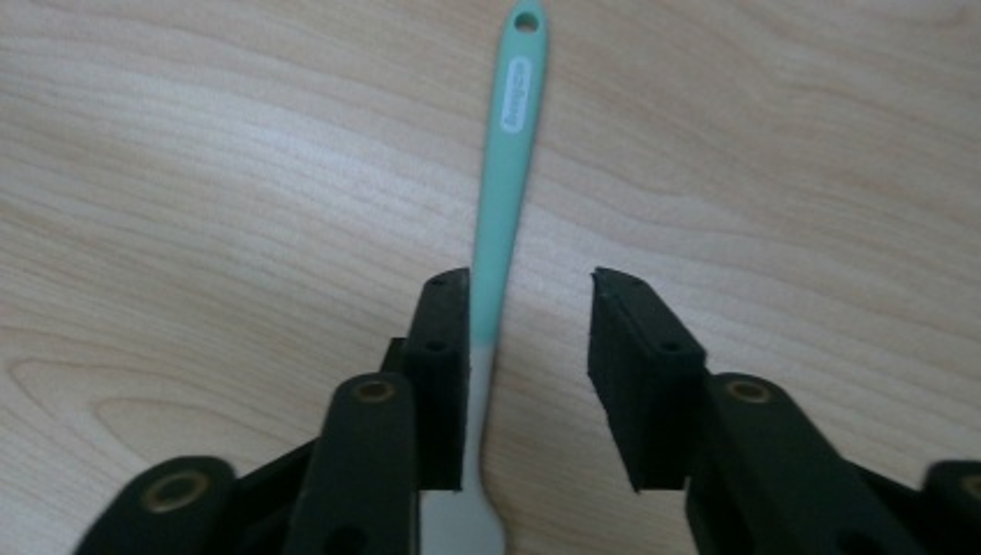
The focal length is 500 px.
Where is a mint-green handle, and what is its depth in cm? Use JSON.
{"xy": [519, 75], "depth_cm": 15.7}
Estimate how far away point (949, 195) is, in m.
0.161
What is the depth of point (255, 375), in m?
0.152
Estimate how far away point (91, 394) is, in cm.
15.0
